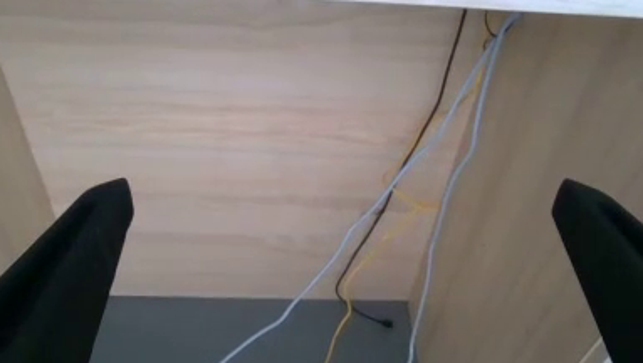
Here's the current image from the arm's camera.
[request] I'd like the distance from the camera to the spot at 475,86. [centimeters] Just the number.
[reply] 86.6
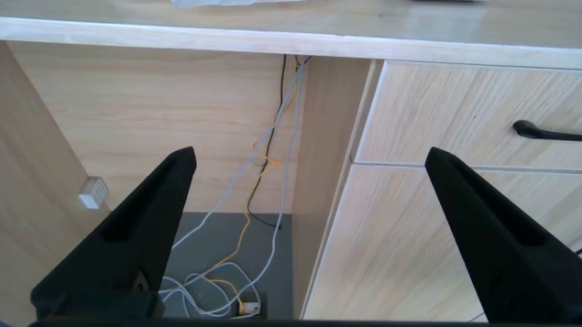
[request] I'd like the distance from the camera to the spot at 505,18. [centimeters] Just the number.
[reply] 30.1
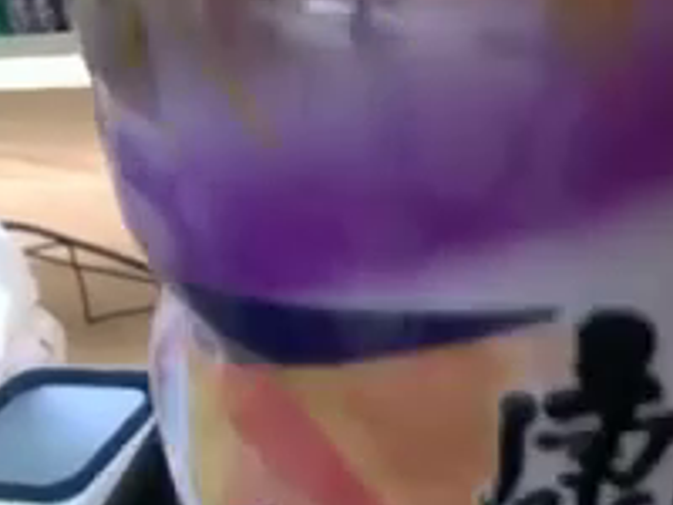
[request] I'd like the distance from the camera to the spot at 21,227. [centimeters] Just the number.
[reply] 90.7
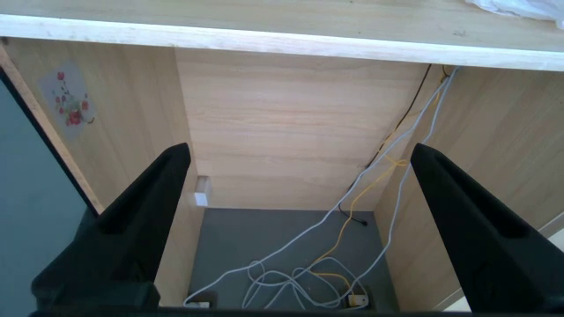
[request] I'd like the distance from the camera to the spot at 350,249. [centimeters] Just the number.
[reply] 115.6
